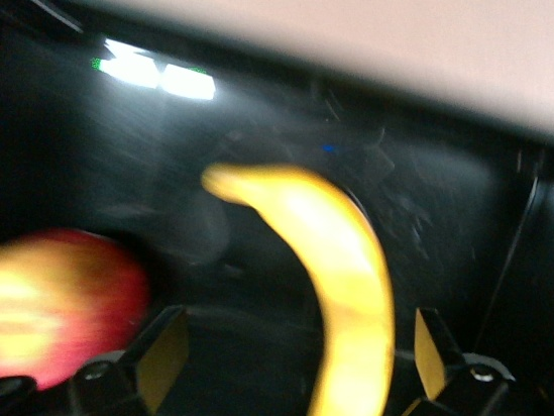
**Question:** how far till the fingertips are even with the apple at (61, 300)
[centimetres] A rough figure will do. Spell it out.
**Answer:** One centimetre.

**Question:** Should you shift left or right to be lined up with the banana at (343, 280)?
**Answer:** Right.

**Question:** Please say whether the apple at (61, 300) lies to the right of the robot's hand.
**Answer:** No.

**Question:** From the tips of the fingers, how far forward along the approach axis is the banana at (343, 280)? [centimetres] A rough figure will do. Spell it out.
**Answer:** Three centimetres.

